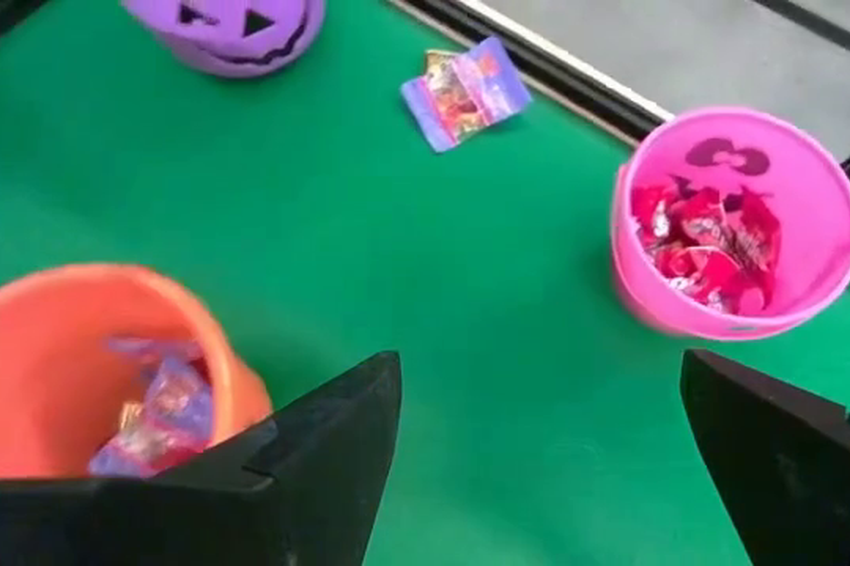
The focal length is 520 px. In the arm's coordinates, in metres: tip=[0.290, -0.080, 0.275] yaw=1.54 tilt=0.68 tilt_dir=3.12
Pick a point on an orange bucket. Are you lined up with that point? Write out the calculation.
Orange bucket: pixel (63, 382)
Spot straight below the gripper: (520, 431)
Error right in the picture ≈ -0.285 m
Error up in the picture ≈ 0.025 m
Picture right, in the arm's axes = (cos(yaw), sin(yaw)) = (cos(1.54), sin(1.54)) = (0.031, 1.000)
Picture up, in the arm's axes = (-sin(yaw), cos(yaw)) = (-1.000, 0.031)
Move = error right × picture right + error up × picture up = -0.285 × (0.031, 1.000) + 0.025 × (-1.000, 0.031) = (-0.034, -0.284) m
Goal = tip + move = (0.290, -0.080) + (-0.034, -0.284) = (0.256, -0.364) m
Length of the move = √((-0.034)² + (-0.284)²) = 0.286 m
Lined up (within 0.02 m)? 0.286 ≥ 0.02, so no
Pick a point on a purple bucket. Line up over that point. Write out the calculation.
Purple bucket: pixel (238, 38)
Spot straight below the gripper: (520, 431)
Error right in the picture ≈ -0.220 m
Error up in the picture ≈ 0.293 m
Picture right, in the arm's axes = (cos(yaw), sin(yaw)) = (cos(1.54), sin(1.54)) = (0.031, 1.000)
Picture up, in the arm's axes = (-sin(yaw), cos(yaw)) = (-1.000, 0.031)
Move = error right × picture right + error up × picture up = -0.220 × (0.031, 1.000) + 0.293 × (-1.000, 0.031) = (-0.300, -0.211) m
Goal = tip + move = (0.290, -0.080) + (-0.300, -0.211) = (-0.010, -0.291) m
Length of the move = √((-0.300)² + (-0.211)²) = 0.367 m
Already lined up (within 0.02 m)? 0.367 ≥ 0.02, so no
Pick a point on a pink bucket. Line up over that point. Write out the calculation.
Pink bucket: pixel (729, 148)
Spot straight below the gripper: (520, 431)
Error right in the picture ≈ 0.148 m
Error up in the picture ≈ 0.188 m
Picture right, in the arm's axes = (cos(yaw), sin(yaw)) = (cos(1.54), sin(1.54)) = (0.031, 1.000)
Picture up, in the arm's axes = (-sin(yaw), cos(yaw)) = (-1.000, 0.031)
Move = error right × picture right + error up × picture up = 0.148 × (0.031, 1.000) + 0.188 × (-1.000, 0.031) = (-0.183, 0.154) m
Goal = tip + move = (0.290, -0.080) + (-0.183, 0.154) = (0.107, 0.074) m
Length of the move = √((-0.183)² + 0.154²) = 0.239 m
Already lined up (within 0.02 m)? 0.239 ≥ 0.02, so no
